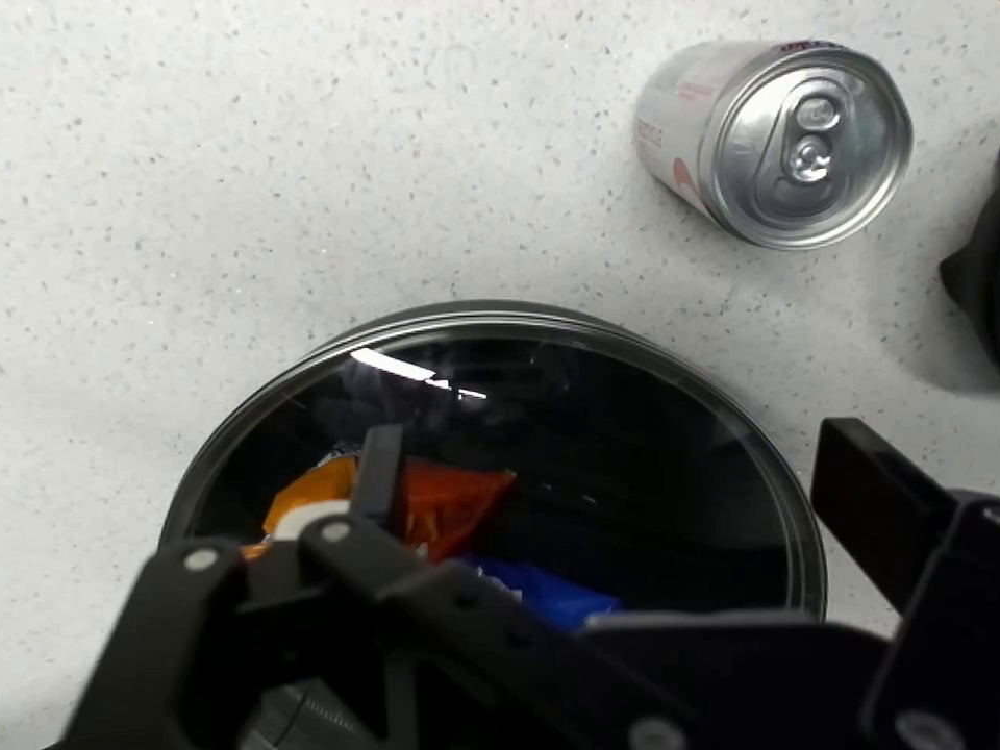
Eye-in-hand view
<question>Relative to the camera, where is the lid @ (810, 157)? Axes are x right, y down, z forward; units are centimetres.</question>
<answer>(9.3, -5.7, 20.7)</answer>
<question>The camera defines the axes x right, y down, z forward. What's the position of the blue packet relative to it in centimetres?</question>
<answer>(4.8, 11.5, 37.2)</answer>
